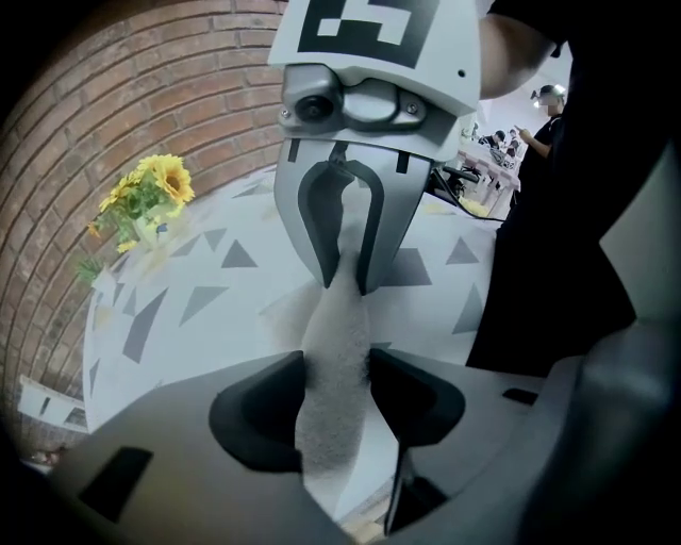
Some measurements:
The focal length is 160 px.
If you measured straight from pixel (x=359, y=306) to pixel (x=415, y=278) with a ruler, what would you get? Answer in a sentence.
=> My estimate is 103 mm.
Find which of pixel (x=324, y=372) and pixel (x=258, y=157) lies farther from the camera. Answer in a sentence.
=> Pixel (x=258, y=157) lies farther out.
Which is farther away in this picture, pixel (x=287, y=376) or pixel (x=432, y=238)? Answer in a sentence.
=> Pixel (x=432, y=238) lies farther out.
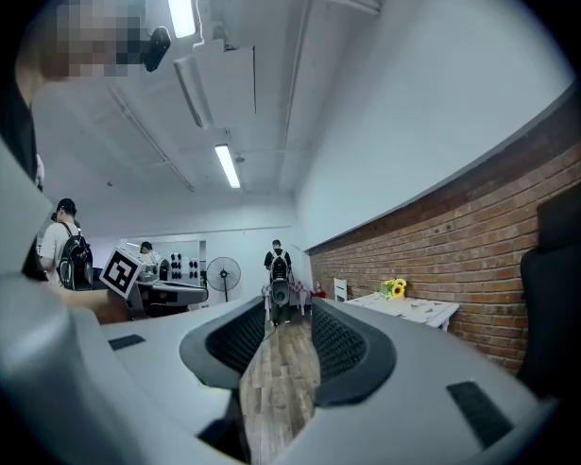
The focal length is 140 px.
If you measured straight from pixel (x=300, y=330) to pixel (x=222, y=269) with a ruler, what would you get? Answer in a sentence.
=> My estimate is 2239 mm.
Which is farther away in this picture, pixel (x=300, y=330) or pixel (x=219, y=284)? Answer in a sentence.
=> Pixel (x=219, y=284) lies farther out.
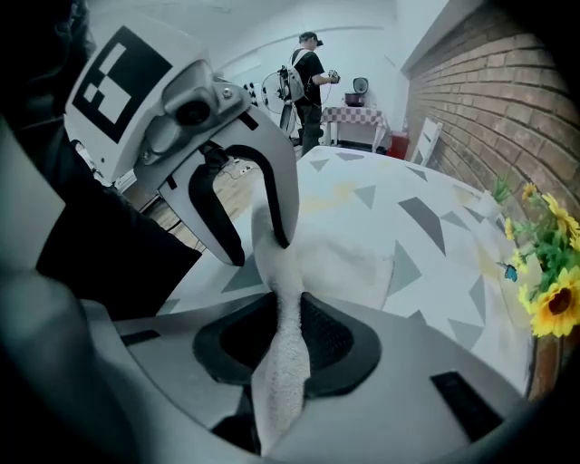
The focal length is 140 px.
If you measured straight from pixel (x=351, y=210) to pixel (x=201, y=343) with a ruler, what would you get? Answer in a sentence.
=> My estimate is 227 mm.
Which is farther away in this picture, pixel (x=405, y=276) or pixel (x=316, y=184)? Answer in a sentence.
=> Pixel (x=316, y=184) lies farther out.
